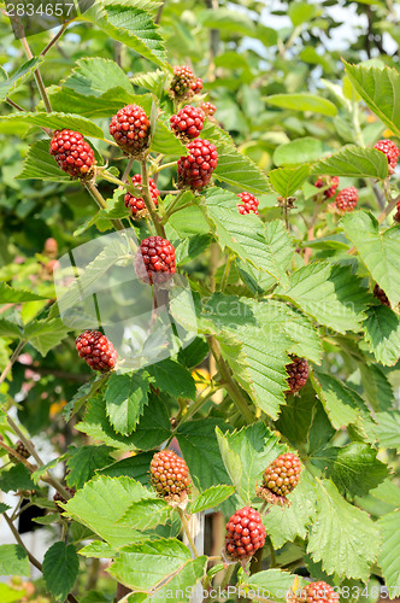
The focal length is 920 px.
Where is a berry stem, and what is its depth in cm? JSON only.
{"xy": [230, 381], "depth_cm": 47.9}
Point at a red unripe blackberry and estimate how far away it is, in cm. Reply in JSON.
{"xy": [243, 534], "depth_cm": 38.8}
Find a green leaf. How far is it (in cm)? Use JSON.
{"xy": [340, 536], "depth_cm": 46.4}
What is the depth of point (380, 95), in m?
0.49
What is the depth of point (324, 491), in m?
0.47
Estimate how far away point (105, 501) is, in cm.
42.9
